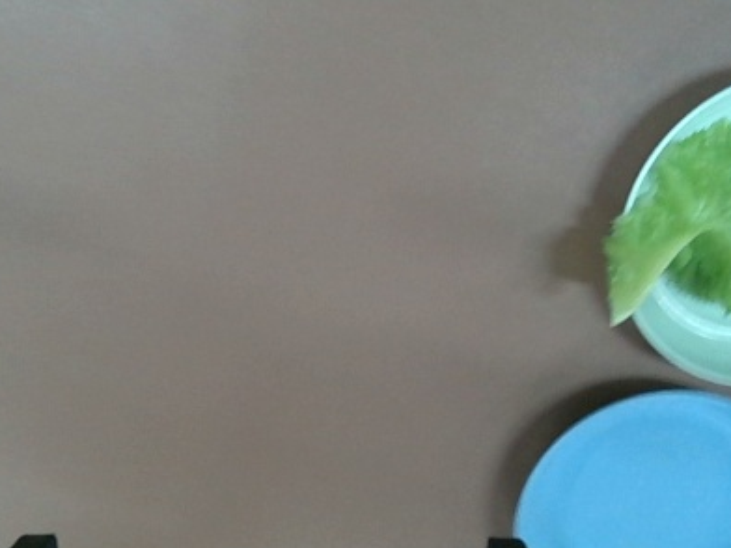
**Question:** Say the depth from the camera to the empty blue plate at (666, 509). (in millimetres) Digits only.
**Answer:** 528

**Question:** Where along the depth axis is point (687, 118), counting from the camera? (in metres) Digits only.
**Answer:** 0.436

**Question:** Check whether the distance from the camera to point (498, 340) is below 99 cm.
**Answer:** yes

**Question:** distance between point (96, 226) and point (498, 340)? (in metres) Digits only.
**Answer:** 0.282

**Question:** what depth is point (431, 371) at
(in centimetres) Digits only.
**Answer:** 50.4

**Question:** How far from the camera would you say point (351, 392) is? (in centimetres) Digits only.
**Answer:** 50.5

